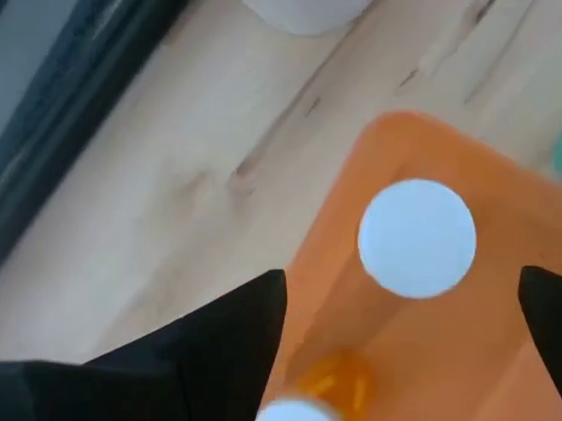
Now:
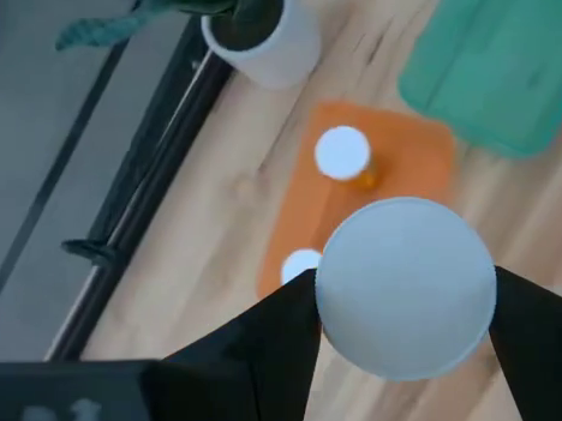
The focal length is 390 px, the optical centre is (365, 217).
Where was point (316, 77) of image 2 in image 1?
[367, 26]
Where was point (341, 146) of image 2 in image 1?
[420, 231]
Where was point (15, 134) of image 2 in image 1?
out of view
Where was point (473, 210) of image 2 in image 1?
out of view
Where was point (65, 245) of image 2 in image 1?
out of view
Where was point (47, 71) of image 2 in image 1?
out of view
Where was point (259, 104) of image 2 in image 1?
[254, 52]
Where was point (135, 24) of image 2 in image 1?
out of view
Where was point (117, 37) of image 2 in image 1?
out of view
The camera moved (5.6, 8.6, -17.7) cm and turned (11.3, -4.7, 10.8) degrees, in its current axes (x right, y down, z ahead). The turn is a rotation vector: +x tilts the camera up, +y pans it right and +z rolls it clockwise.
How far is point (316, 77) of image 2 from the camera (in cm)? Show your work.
In image 1: (367, 26)
Lens distortion: small
Corrected for the turn = (367, 26) rotated by (-11.3, 4.7, -10.8) degrees = (371, 113)
Disparity in x = 371 - 316 = 55 px
Pixels from centre = 371 - 365 = 6 px
Depth = (focal length · move right - pixels from centre · move ahead) / disparity = (390 · 5.6 - 6 · (-17.7)) / 55 = (2184 - (-106.2)) / 55 = 2290.2 / 55 = 41.6 cm
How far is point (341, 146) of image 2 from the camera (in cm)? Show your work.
In image 1: (420, 231)
Lens distortion: small
Corrected for the turn = (420, 231) rotated by (-11.3, 4.7, -10.8) degrees = (464, 296)
Disparity in y = 296 - 146 = 150 px
Pixels from centre = 296 - 217 = 79 px
Depth = (focal length · move down - pixels from centre · move ahead) / disparity = (390 · 8.6 - 79 · (-17.7)) / 150 = (3354 - (-1398.3)) / 150 = 4752.3 / 150 = 31.7 cm
